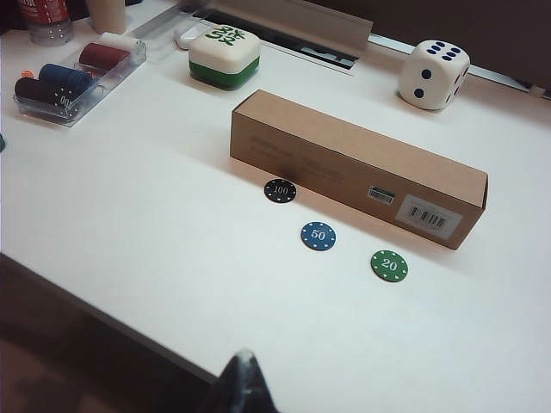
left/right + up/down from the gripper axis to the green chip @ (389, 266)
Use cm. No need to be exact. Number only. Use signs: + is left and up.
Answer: [-12, -19]
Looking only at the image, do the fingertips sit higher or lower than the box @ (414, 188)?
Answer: lower
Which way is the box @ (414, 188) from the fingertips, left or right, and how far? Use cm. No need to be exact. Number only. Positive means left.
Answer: -14
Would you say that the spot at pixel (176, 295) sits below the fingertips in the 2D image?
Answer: no
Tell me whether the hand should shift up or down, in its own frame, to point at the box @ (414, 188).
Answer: down
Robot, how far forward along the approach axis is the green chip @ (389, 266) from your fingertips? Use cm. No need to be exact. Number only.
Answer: 26
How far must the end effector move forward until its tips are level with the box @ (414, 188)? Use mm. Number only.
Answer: 302
